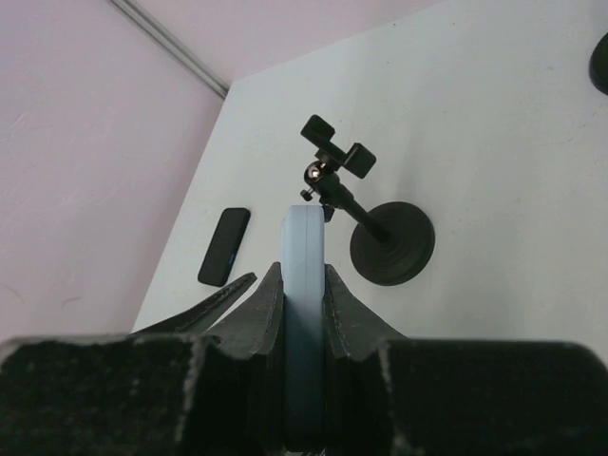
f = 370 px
What depth would a depth sensor at the camera report for the spot at (460,152)? Use a full sentence.
The distance between the camera and the spot at (460,152) comes out to 18.6 in.
What depth would a depth sensor at the camera report for the spot at (451,155)? Use a full sentence.
The distance between the camera and the spot at (451,155) comes out to 18.8 in.
What depth would a depth sensor at the camera report for the spot at (162,289)? Use a full sentence.
The distance between the camera and the spot at (162,289) comes out to 30.0 in.
What depth would a depth sensor at the camera report for the spot at (288,43)? Use a full sentence.
The distance between the camera and the spot at (288,43) comes out to 31.0 in.
What depth would a depth sensor at the camera report for the spot at (216,232)? Use a full sentence.
The distance between the camera and the spot at (216,232) comes out to 28.2 in.
What depth would a depth sensor at the camera report for the spot at (461,14)? Use a full sentence.
The distance between the camera and the spot at (461,14) comes out to 22.4 in.
